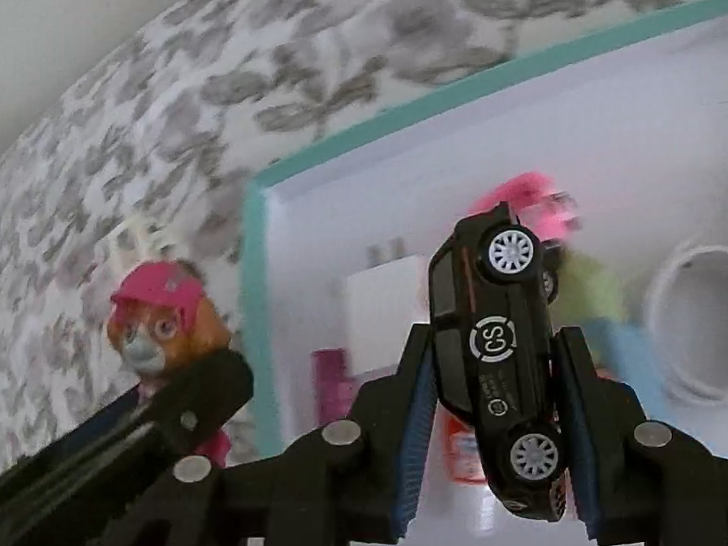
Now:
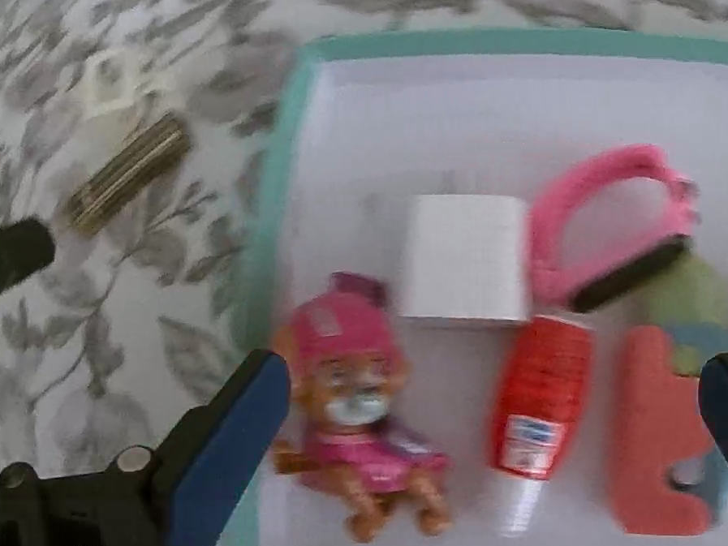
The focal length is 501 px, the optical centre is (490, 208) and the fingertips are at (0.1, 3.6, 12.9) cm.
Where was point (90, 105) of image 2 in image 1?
[120, 271]
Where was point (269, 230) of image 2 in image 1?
[258, 336]
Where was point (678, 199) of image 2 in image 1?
[553, 213]
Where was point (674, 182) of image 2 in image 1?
[548, 199]
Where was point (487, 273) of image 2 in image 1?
[405, 325]
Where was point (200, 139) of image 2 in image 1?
[207, 274]
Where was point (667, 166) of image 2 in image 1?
[542, 184]
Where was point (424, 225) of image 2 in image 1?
[356, 300]
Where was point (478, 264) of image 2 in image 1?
[398, 319]
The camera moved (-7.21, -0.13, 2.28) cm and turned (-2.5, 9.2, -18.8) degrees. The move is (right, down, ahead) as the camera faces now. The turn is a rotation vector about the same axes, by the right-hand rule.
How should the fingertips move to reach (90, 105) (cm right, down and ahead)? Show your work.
In image 1: (120, 271)
Lens distortion: too large to triangulate
Depth ≈ 19.6 cm
Right of the camera ≈ -21.0 cm
Down from the camera ≈ -5.4 cm
From the fingertips = (right, down, depth) - fingertips = (-21.0, -5.4, 19.6) - (0.1, 3.6, 12.9) = (-21.1, -9.0, 6.7) cm
Would the fingertips close on that exact spot? no
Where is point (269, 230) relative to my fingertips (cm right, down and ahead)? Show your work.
In image 1: (258, 336)
Lens distortion: too large to triangulate
Depth ≈ 17.1 cm
Right of the camera ≈ -8.1 cm
Down from the camera ≈ 0.8 cm
From the fingertips = (right, down, depth) - fingertips = (-8.1, 0.8, 17.1) - (0.1, 3.6, 12.9) = (-8.2, -2.8, 4.2) cm
Would the fingertips close on that exact spot? no
